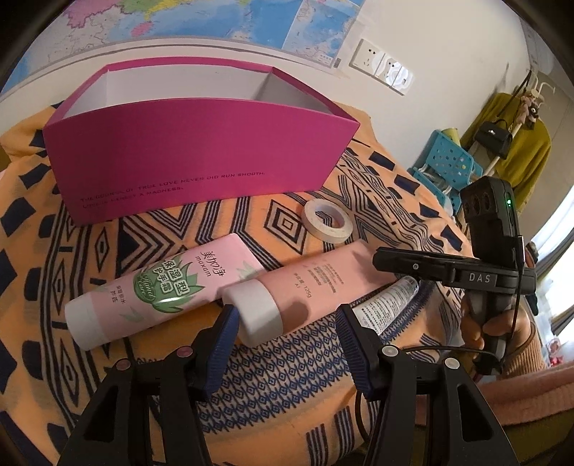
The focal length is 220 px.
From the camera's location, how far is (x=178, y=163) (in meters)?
0.148

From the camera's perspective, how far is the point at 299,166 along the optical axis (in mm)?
220

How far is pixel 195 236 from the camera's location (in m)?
0.175

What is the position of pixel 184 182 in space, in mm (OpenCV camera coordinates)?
(-89, -60, 168)

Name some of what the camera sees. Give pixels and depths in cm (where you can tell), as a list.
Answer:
- open magenta box (194, 144): 14.2 cm
- salmon tube (305, 286): 14.6 cm
- white cap (255, 312): 12.3 cm
- tape roll (326, 220): 24.2 cm
- wall (216, 52)
- blue stool (448, 157): 66.5 cm

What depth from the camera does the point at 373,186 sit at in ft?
1.123

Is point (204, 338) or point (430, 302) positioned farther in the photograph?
point (430, 302)

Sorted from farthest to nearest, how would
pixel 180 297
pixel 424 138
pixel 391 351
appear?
pixel 424 138
pixel 180 297
pixel 391 351

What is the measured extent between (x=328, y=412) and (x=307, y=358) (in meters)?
0.044

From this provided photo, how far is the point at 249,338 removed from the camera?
12.2cm

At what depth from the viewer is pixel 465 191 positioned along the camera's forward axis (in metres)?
0.177

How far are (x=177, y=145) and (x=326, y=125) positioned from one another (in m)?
0.135

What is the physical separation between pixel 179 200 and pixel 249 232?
72 millimetres

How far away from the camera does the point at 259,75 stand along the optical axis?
293 mm

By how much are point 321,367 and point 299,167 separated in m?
0.191

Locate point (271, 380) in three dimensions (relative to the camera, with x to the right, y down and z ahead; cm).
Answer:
(-1.1, 8.3, 12.6)

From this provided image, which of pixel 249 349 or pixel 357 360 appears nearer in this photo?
pixel 357 360

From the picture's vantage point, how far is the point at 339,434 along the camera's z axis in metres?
0.113
